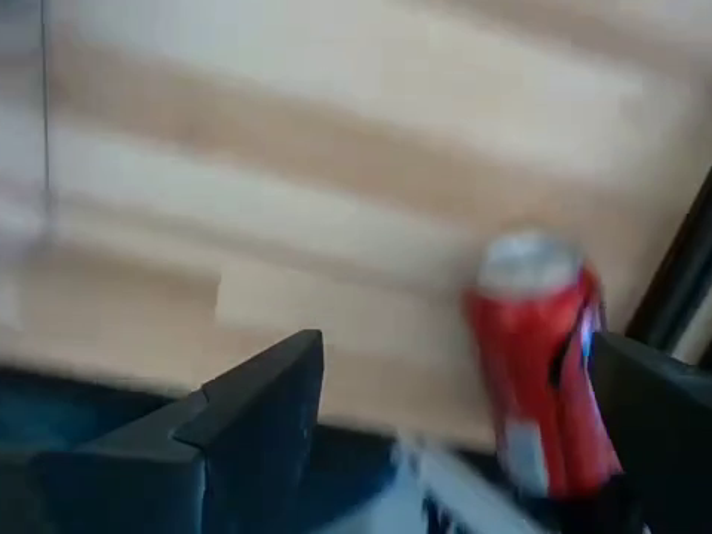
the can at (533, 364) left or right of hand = right
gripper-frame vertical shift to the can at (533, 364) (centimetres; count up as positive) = -6.3
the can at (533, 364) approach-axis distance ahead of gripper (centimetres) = 9.6
